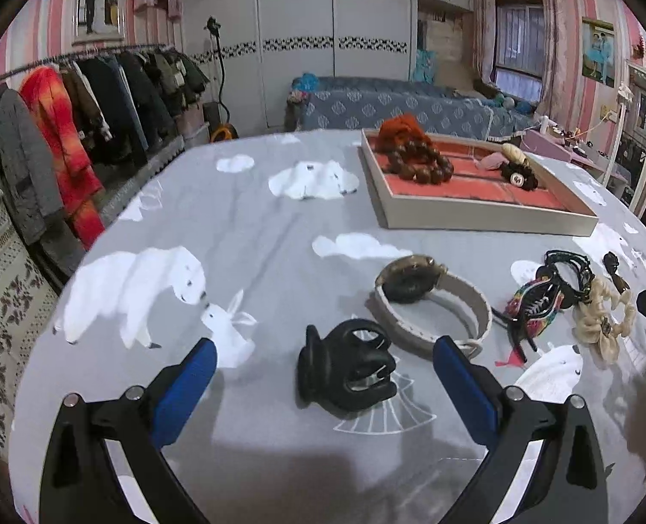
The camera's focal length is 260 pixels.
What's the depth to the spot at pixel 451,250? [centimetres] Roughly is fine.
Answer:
22 cm.
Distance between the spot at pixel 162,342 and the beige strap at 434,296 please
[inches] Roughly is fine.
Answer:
8 in.
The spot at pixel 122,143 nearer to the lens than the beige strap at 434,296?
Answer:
Nope.
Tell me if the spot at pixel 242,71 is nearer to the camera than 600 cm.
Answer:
Yep.
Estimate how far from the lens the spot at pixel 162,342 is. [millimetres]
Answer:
152 mm.
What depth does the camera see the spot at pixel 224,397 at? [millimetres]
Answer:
129 mm.
